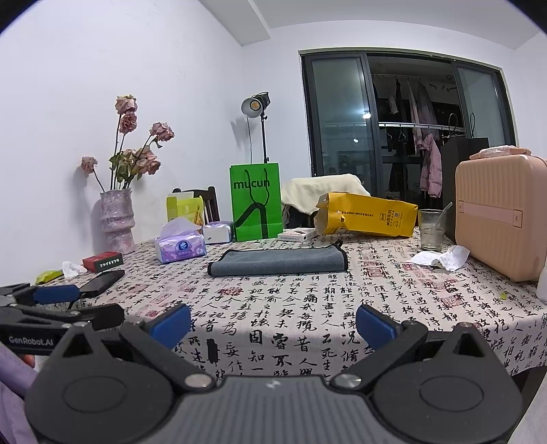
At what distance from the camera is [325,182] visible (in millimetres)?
1720

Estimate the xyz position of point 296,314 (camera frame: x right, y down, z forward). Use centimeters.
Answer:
(3.1, 9.8, 35.2)

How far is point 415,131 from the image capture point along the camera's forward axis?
279.8cm

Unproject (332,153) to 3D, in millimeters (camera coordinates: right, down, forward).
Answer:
(562, -901, 2326)

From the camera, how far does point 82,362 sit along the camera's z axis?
0.050 metres

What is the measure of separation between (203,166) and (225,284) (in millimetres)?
1323

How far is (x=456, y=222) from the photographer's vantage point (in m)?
0.546

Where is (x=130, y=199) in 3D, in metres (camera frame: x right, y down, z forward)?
(-0.542, -0.174, 0.832)

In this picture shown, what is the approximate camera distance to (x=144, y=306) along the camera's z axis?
15.57 inches

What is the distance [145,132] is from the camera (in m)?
1.036

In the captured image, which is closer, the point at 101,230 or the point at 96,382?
the point at 96,382

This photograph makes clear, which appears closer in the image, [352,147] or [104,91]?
[104,91]

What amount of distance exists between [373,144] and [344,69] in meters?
0.851

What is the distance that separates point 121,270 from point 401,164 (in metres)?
3.588

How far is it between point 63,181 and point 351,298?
942 mm

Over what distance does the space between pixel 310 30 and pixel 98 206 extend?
8.435ft

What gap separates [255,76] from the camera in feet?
6.999

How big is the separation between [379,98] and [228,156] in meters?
2.541

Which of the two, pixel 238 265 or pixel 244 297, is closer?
pixel 244 297

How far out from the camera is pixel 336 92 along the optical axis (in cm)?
214.6

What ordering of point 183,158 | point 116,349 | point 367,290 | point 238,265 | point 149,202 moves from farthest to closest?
point 183,158, point 149,202, point 238,265, point 367,290, point 116,349

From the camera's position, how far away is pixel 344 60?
6.593 feet

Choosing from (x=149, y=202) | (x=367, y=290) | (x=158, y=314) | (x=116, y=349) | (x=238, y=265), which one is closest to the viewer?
(x=116, y=349)
